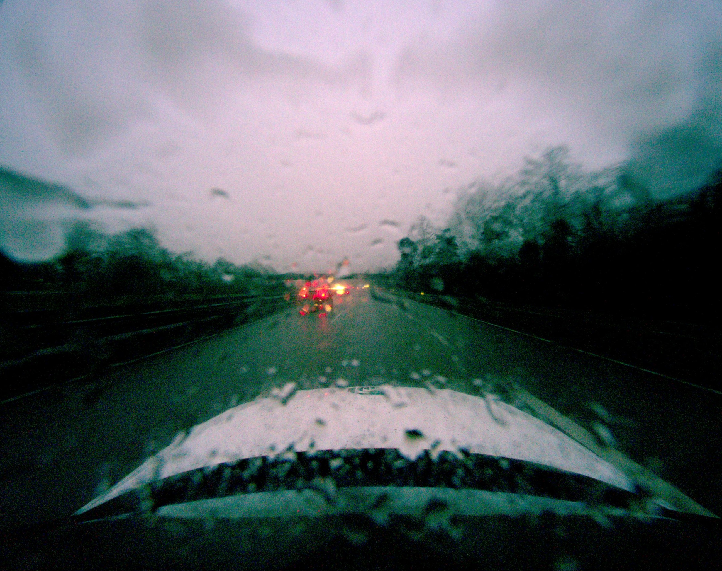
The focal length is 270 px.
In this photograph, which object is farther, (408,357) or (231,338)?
(231,338)

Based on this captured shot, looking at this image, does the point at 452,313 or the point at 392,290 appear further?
the point at 392,290

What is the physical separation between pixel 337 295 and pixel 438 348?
37864mm

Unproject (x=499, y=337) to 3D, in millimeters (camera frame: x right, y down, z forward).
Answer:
(4082, 1632, 8287)

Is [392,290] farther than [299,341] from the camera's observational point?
Yes

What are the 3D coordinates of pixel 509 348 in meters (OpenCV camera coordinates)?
(3.68, 1.63, 6.94)

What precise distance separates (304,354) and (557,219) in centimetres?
3490

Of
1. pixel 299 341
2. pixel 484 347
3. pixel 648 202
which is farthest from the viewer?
pixel 648 202

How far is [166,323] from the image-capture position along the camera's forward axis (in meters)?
8.19

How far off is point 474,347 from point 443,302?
16.4 meters

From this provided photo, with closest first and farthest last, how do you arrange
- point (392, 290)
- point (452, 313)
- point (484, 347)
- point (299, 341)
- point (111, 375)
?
point (111, 375), point (484, 347), point (299, 341), point (452, 313), point (392, 290)

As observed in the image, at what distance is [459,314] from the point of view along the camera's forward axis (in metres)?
15.8

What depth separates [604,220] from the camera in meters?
29.9

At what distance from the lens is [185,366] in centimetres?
542

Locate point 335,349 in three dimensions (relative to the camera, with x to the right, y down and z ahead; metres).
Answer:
(-0.77, 1.59, 6.69)

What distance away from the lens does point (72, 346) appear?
5.98 meters

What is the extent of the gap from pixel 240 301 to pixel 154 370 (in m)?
9.09

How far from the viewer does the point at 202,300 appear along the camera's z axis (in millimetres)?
10509

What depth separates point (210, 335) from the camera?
29.7ft

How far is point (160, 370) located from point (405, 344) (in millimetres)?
5411

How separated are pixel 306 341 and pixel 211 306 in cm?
606

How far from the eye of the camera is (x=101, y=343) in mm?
7302

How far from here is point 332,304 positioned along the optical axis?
15.7 metres
